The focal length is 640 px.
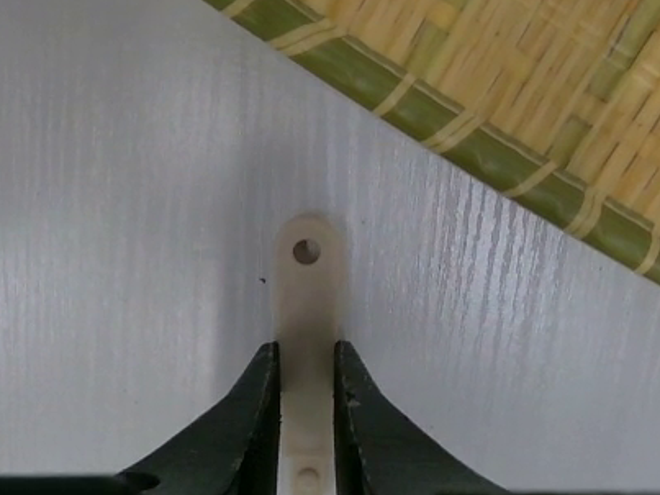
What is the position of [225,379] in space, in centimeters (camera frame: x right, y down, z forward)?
(-2.5, 3.1, 15.2)

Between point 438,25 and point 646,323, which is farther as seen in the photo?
point 646,323

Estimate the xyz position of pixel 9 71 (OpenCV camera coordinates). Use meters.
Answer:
(-0.067, -0.037, 0.134)

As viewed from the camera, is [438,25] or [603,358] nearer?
[438,25]

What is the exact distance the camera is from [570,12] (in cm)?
12.5

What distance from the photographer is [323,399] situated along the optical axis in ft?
0.495

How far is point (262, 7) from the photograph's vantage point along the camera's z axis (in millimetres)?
117

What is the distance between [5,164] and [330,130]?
0.071m

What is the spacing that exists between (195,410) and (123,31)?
0.286 feet

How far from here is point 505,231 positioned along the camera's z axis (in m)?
0.143

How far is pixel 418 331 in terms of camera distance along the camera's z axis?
149 mm

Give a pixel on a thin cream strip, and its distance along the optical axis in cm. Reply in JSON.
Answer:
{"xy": [307, 269], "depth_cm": 14.3}

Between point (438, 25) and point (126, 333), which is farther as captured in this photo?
point (126, 333)

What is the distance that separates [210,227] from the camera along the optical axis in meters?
0.143

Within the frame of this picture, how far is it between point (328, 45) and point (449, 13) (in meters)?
0.024

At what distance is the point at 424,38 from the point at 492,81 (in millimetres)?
16

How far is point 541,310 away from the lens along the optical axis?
0.485 feet

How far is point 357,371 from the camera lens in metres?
0.123
